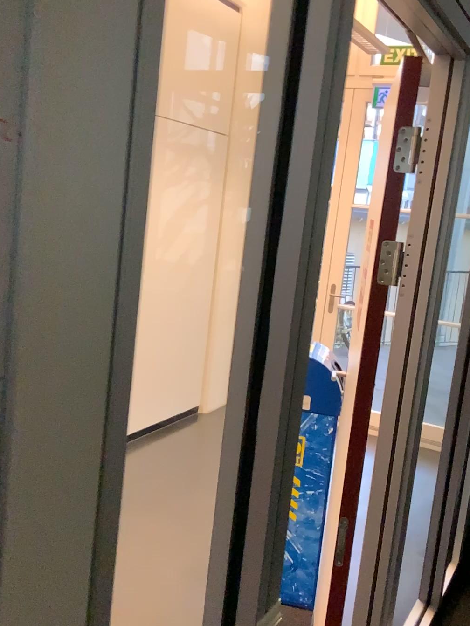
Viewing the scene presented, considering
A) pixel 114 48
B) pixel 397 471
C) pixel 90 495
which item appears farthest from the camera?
pixel 397 471

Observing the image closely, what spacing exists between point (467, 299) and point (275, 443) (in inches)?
83.0

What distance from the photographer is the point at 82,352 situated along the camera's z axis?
24.2 inches

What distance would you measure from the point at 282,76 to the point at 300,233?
0.22 meters

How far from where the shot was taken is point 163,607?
318 centimetres

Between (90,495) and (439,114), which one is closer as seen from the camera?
(90,495)

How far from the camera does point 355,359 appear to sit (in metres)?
2.09

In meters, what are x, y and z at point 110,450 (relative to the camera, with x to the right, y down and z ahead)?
(-0.11, 0.12, 0.67)

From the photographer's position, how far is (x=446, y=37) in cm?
169

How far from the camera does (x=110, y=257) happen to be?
63cm

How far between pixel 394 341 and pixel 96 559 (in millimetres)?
1451

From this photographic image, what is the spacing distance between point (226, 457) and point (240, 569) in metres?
0.17

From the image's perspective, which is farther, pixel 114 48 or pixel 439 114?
pixel 439 114

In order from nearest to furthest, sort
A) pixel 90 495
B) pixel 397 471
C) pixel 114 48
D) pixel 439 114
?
pixel 114 48
pixel 90 495
pixel 439 114
pixel 397 471

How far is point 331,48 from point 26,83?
619 mm

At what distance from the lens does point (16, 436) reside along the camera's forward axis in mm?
536

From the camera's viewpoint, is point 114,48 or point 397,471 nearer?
point 114,48

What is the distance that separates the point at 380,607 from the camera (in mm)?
2108

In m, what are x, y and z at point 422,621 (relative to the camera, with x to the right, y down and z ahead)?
(0.69, 1.14, 2.78)

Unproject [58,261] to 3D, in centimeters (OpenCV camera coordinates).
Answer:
(-13, -4, 56)

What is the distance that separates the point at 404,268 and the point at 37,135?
5.20 ft

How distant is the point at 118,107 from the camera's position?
0.60m

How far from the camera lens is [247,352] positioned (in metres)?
1.08
